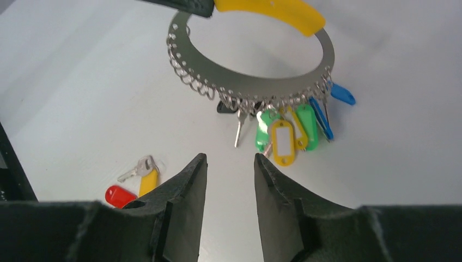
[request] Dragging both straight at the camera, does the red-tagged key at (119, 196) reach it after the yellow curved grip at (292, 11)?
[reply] Yes
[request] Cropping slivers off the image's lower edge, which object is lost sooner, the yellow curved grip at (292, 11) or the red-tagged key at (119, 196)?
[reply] The red-tagged key
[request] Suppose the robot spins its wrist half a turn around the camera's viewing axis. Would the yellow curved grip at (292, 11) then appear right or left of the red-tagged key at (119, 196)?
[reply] Left
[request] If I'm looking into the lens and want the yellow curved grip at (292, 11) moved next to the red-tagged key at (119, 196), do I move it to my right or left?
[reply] Right
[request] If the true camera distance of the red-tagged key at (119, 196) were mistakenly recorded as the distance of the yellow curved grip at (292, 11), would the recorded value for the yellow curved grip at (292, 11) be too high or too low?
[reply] Too high
